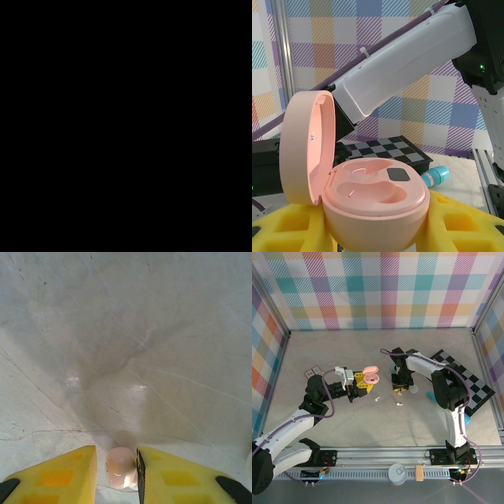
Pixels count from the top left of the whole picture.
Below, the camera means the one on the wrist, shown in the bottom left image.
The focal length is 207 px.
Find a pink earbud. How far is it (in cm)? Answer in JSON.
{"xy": [120, 466], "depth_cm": 9.2}
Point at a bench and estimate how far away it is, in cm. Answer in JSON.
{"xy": [115, 331], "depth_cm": 7.3}
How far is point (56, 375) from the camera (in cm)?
8.7
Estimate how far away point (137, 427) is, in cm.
9.5
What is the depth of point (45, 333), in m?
0.078
